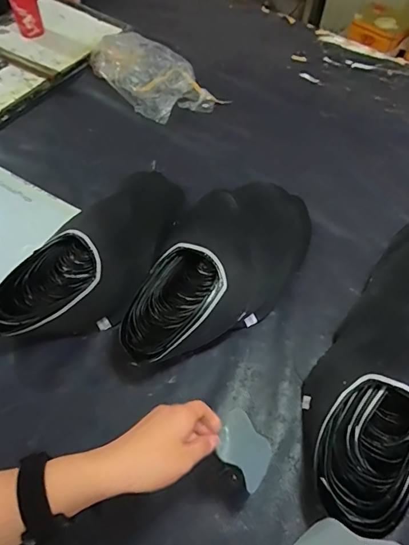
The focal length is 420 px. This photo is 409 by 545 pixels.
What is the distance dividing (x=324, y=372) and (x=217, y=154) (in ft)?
1.597

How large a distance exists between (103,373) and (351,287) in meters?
0.393

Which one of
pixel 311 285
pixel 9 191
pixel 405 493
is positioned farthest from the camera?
pixel 9 191

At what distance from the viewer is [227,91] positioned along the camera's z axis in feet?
3.046

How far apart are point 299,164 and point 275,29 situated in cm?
47.3

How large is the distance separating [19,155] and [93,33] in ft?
1.423

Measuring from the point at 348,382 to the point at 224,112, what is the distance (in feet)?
2.108

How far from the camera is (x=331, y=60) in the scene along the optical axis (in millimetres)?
1013

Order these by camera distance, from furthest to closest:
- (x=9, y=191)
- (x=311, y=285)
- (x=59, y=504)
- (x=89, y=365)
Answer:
(x=9, y=191) > (x=311, y=285) > (x=89, y=365) > (x=59, y=504)

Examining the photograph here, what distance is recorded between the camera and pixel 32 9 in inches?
36.74

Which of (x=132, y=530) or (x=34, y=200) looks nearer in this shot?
(x=132, y=530)

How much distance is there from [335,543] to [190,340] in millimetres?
283

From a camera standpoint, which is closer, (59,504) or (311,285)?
(59,504)

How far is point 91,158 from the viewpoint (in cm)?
81.2

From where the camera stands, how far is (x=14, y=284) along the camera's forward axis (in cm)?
56.9

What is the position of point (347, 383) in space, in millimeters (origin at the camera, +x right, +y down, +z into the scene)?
(164, 128, 482)

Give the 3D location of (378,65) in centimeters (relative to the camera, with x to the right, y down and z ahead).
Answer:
(41.7, -49.5, 100.3)

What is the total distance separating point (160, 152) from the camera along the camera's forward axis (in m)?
0.827

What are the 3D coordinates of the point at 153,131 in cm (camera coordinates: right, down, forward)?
(-10.4, -28.7, 85.0)

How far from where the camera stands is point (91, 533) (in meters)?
0.477

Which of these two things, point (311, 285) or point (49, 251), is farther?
point (311, 285)

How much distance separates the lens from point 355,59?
3.345ft

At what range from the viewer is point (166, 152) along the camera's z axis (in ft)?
2.723
